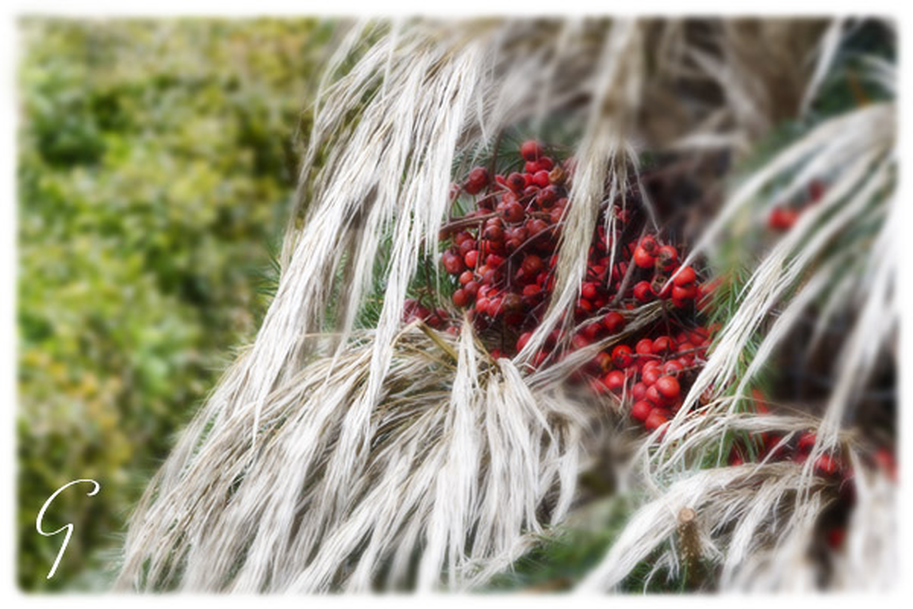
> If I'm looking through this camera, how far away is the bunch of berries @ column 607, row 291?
Maybe 494 mm.
